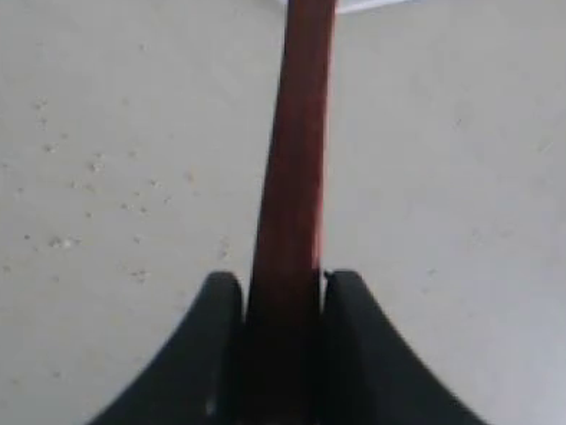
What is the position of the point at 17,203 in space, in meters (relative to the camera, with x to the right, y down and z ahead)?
(-0.092, -0.004, 0.250)

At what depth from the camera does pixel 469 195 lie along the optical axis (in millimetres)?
360

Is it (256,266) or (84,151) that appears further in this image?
(84,151)

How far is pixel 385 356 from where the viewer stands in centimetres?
9.1

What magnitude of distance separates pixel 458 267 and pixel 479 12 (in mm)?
131

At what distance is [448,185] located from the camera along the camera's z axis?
353 mm

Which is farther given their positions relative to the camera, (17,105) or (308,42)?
(17,105)

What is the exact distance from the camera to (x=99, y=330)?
0.880ft

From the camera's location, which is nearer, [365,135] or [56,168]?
[56,168]

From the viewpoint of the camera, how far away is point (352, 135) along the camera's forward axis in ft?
1.051

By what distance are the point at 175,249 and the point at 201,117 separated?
53 millimetres

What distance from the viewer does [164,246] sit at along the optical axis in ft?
0.913

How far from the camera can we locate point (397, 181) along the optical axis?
335 millimetres

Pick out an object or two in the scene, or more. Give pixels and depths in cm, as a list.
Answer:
- dark reddish wooden spoon (303, 79): 10.9 cm

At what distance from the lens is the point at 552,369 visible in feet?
1.304

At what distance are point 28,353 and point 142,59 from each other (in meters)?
0.114

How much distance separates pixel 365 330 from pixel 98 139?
0.616ft

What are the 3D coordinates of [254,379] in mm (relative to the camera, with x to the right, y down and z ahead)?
(-4, 24, 106)
